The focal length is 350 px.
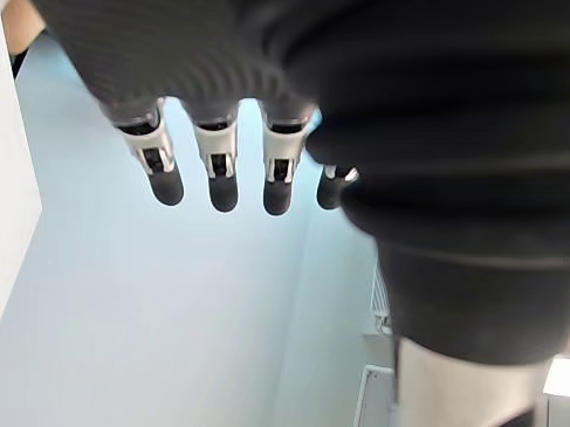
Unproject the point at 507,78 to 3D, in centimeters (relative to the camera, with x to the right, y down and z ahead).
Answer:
(2.9, -1.7, 4.9)

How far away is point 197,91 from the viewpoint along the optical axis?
8.1 centimetres

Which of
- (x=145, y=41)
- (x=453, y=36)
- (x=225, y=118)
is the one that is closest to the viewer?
(x=453, y=36)

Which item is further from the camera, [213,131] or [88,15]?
[213,131]

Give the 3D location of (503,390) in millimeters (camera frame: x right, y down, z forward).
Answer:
(43, 35, 69)

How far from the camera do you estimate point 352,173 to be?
6.53 inches

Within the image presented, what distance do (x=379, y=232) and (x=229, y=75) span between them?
1.70 inches

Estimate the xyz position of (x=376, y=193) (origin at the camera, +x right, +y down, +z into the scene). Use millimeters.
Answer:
(17, -4, 69)

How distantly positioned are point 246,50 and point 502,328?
0.221 ft

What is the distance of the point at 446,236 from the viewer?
0.059 meters

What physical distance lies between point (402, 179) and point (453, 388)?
0.148ft

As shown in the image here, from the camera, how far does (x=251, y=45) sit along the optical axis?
6.6 cm

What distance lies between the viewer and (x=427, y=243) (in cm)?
6.1

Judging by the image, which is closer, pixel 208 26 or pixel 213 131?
pixel 208 26

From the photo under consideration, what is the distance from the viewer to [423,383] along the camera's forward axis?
7.5 centimetres

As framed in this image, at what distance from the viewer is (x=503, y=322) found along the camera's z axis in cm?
6.2

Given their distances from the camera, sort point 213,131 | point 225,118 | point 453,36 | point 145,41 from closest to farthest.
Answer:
point 453,36
point 145,41
point 225,118
point 213,131

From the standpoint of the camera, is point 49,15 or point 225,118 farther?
point 225,118

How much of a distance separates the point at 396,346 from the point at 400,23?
0.066 meters

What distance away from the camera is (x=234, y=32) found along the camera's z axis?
2.54 inches

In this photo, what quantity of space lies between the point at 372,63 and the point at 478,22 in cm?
1.3

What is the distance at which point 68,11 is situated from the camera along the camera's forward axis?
0.219 ft

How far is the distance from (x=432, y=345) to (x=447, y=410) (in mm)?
17
